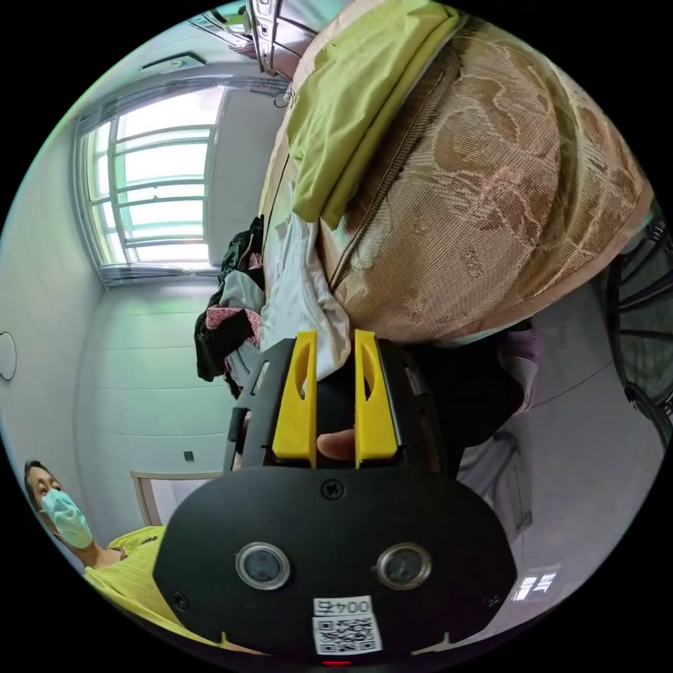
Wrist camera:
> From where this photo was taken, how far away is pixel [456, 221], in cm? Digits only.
10.4
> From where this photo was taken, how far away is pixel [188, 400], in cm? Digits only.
193.8
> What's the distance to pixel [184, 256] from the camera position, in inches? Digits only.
93.4
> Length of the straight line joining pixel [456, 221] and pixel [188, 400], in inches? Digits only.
109.5
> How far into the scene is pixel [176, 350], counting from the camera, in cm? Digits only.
212.2
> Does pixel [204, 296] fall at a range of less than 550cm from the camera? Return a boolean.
true
